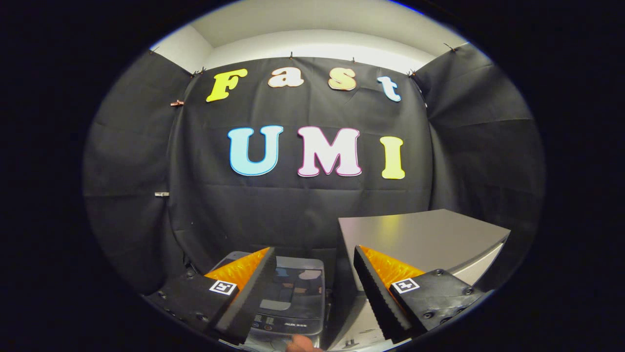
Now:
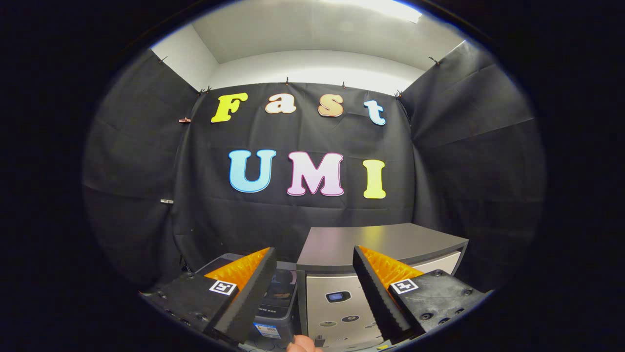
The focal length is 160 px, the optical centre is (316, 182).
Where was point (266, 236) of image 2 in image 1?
[276, 226]
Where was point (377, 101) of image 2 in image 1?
[391, 78]
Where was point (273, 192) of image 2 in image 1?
[281, 174]
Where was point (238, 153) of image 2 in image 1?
[238, 132]
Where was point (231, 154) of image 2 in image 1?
[231, 133]
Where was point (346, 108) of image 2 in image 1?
[359, 82]
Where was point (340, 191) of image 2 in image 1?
[357, 171]
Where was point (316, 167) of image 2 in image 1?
[330, 143]
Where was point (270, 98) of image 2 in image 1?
[273, 72]
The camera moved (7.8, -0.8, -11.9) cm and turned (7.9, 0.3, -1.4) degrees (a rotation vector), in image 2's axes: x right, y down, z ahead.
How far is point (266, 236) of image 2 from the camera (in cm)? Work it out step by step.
In image 1: (276, 226)
Lens distortion: too large to triangulate
Depth by eye ~ 88.5 cm
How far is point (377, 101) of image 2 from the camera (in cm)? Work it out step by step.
In image 1: (391, 78)
Lens distortion: too large to triangulate
Depth by eye ~ 116.6 cm
